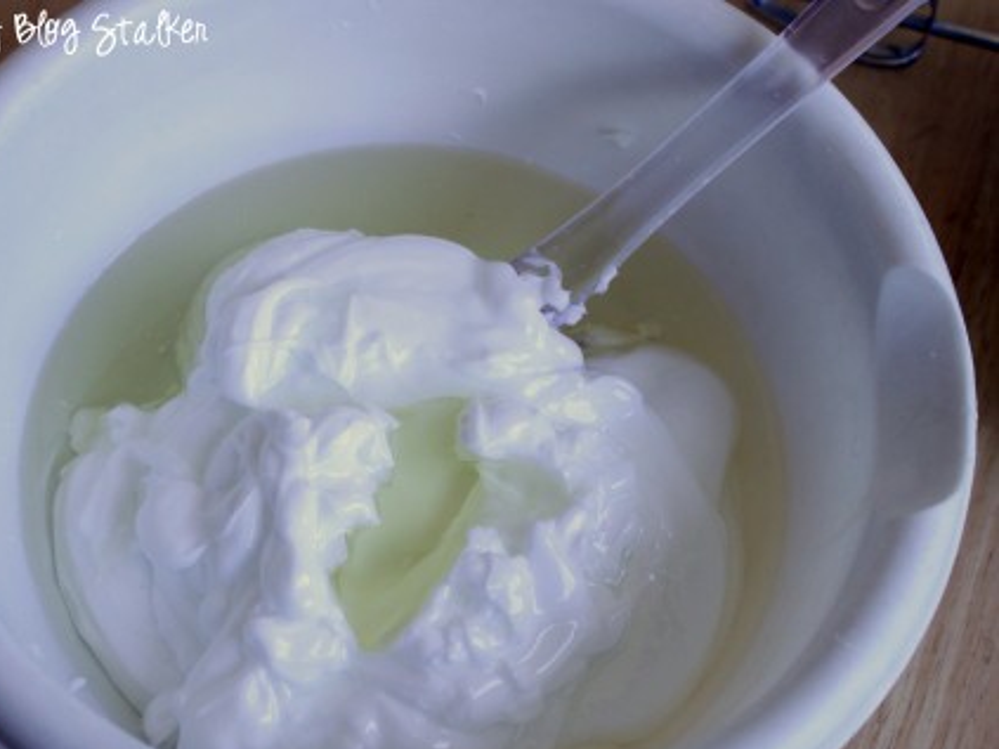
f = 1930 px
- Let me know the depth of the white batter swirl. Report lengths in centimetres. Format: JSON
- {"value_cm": 38.8}
